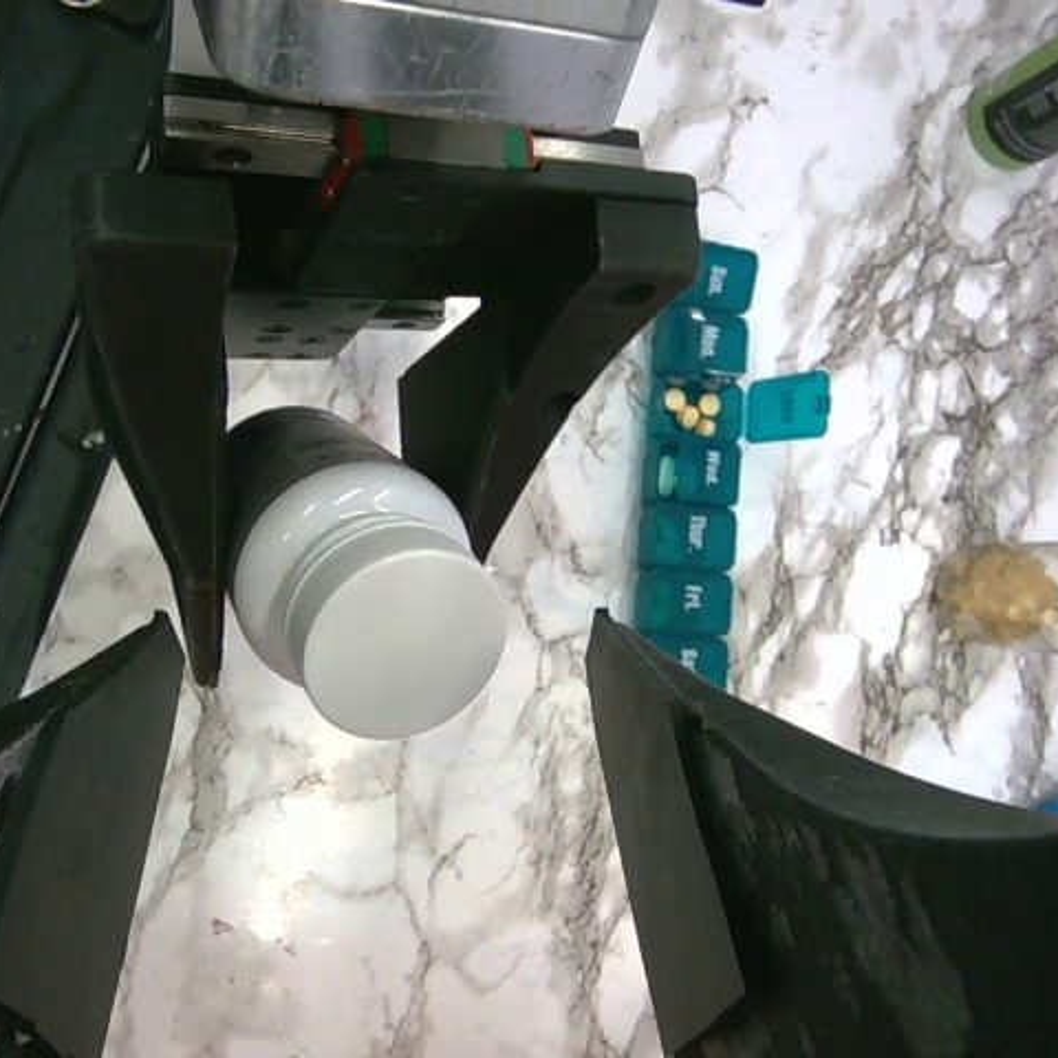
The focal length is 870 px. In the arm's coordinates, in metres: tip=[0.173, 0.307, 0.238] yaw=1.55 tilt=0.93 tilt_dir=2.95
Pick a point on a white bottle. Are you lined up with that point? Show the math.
White bottle: at (369, 605)
Spot straight below the gripper: (379, 647)
Offset right in the image ≈ -0.002 m
Offset up in the image ≈ 0.007 m
Image right, in the arm's axes = (cos(yaw), sin(yaw)) = (cos(1.55), sin(1.55)) = (0.021, 1.000)
Image up, in the arm's axes = (-sin(yaw), cos(yaw)) = (-1.000, 0.021)
Move = offset right × image right + offset up × image up = -0.002 × (0.021, 1.000) + 0.007 × (-1.000, 0.021) = (-0.007, -0.002) m
Goal = tip + move = (0.173, 0.307) + (-0.007, -0.002) = (0.166, 0.305) m
Length of the move = √((-0.007)² + (-0.002)²) = 0.007 m
Lined up (within 0.02 m)? 0.007 < 0.02, so yes
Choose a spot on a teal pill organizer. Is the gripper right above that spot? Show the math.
Teal pill organizer: at (682, 534)
Spot straight below the gripper: (379, 647)
Offset right in the image ≈ 0.167 m
Offset up in the image ≈ 0.027 m
Image right, in the arm's axes = (cos(yaw), sin(yaw)) = (cos(1.55), sin(1.55)) = (0.021, 1.000)
Image up, in the arm's axes = (-sin(yaw), cos(yaw)) = (-1.000, 0.021)
Move = offset right × image right + offset up × image up = 0.167 × (0.021, 1.000) + 0.027 × (-1.000, 0.021) = (-0.023, 0.168) m
Goal = tip + move = (0.173, 0.307) + (-0.023, 0.168) = (0.150, 0.475) m
Length of the move = √((-0.023)² + 0.168²) = 0.170 m
Lined up (within 0.02 m)? 0.170 ≥ 0.02, so no
